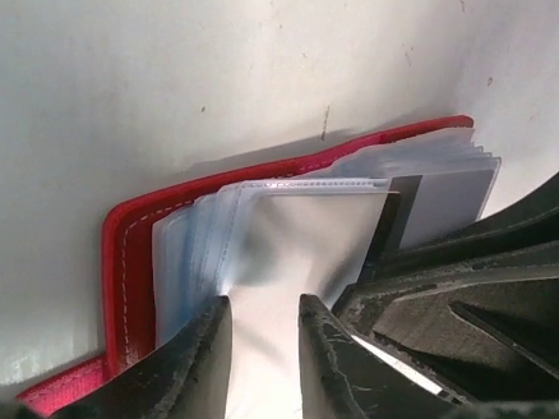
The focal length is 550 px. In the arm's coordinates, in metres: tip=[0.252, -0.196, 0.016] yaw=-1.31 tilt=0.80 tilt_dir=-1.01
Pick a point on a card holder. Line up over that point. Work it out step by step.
Card holder: at (133, 217)
Where the gripper would land: (244, 296)
Gap right in the picture ≈ -0.027 m
Gap up in the picture ≈ 0.038 m
Picture right, in the arm's axes = (cos(yaw), sin(yaw)) = (cos(-1.31), sin(-1.31)) = (0.258, -0.966)
Picture up, in the arm's axes = (-sin(yaw), cos(yaw)) = (0.966, 0.258)
Move = gap right × picture right + gap up × picture up = -0.027 × (0.258, -0.966) + 0.038 × (0.966, 0.258) = (0.030, 0.036) m
New position = tip + move = (0.252, -0.196) + (0.030, 0.036) = (0.282, -0.160) m
Length of the move = √(0.030² + 0.036²) = 0.047 m
Already lined up (within 0.02 m)? 0.047 ≥ 0.02, so no
